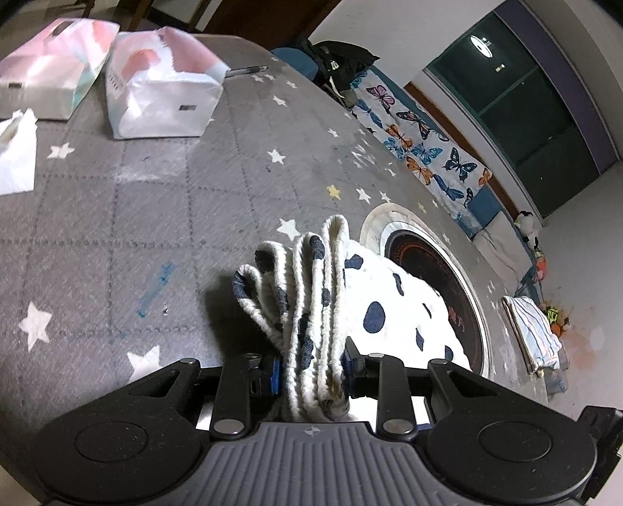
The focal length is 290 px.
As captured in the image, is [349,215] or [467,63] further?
[467,63]

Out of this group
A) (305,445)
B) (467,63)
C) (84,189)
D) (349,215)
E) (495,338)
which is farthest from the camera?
(467,63)

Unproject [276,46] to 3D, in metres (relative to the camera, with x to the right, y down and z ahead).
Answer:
(-0.290, -1.758, 1.725)

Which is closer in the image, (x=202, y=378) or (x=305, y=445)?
(x=305, y=445)

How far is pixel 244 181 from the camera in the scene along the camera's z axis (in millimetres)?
230

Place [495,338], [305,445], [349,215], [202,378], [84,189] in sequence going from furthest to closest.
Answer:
1. [495,338]
2. [349,215]
3. [84,189]
4. [202,378]
5. [305,445]

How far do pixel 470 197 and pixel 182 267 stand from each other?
2080 millimetres

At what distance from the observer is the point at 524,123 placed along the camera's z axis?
197.0cm

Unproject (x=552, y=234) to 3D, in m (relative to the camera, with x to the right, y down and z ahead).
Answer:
(2.471, -0.413, 2.246)

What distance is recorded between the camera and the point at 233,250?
191mm

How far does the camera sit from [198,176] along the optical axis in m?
0.20

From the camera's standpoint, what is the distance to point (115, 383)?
0.349ft

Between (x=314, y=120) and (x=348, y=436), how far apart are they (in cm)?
43.1

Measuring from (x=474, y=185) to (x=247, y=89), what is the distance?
1.90 metres

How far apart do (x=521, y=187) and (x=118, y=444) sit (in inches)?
123.88

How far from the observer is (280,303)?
12.6 centimetres

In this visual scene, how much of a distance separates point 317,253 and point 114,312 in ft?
0.35

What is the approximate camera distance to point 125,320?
0.408 ft

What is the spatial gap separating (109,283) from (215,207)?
0.10m

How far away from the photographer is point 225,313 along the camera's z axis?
0.543 ft

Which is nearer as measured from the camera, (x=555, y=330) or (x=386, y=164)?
(x=386, y=164)

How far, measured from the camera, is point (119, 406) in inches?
2.28

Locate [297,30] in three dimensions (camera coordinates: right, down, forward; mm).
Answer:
(-126, -1820, 1603)
